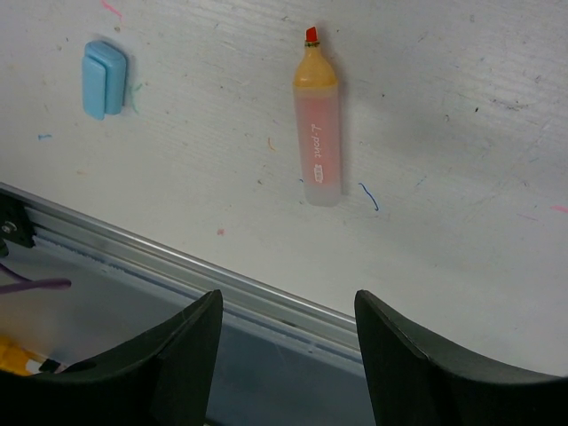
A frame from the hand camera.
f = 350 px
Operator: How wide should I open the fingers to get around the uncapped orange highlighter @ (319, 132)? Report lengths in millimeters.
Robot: My estimate is 23 mm.
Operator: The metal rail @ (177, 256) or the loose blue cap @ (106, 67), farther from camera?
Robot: That would be the metal rail.
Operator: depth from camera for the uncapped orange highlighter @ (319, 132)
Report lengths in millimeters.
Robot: Somewhere near 193 mm.
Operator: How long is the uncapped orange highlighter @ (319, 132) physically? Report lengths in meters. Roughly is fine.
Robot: Best guess, 0.10 m.
